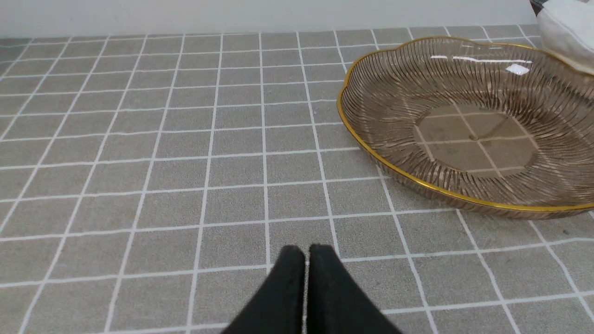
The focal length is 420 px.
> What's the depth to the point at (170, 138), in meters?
0.392 m from the camera.
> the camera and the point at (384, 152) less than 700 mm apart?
Yes
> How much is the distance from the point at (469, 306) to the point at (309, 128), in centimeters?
That's roughly 21.3 cm.
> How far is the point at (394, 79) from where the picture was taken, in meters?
Estimated at 0.437 m.
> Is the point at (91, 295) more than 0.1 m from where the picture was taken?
Yes
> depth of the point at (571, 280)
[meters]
I'd say 0.284 m.
